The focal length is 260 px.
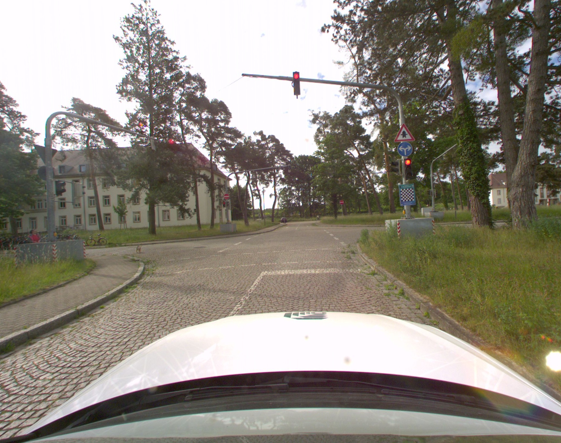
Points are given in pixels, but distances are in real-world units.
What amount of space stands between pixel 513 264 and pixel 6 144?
3715 centimetres

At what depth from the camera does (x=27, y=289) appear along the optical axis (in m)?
6.70

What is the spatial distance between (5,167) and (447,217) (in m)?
40.6

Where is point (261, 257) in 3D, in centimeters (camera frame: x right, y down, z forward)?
(-66, 134, 1004)

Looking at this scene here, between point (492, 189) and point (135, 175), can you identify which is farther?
point (135, 175)

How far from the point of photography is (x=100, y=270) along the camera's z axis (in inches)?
385

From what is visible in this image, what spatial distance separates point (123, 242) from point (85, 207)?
132 feet

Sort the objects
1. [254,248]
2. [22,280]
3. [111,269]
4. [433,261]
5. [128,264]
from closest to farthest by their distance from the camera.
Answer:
[433,261] < [22,280] < [111,269] < [128,264] < [254,248]

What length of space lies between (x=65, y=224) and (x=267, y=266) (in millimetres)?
62857

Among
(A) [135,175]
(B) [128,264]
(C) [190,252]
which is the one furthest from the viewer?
(A) [135,175]

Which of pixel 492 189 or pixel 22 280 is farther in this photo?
pixel 492 189

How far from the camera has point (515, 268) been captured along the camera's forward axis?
171 inches

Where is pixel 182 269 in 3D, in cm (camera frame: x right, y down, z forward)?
(-328, 160, 925)

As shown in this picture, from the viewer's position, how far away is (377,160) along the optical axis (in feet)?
104

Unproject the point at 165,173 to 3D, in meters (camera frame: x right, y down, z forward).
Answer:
(-10.91, -4.64, 25.88)

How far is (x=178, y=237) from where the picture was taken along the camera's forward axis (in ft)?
80.1

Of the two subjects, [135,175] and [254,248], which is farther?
[135,175]

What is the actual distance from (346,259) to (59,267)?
914 cm

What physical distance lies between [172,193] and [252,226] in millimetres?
13232

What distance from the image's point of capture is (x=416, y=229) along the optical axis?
373 inches

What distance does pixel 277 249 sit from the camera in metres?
12.1

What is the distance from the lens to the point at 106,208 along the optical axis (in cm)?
5435

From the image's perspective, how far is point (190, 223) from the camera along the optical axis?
173 ft
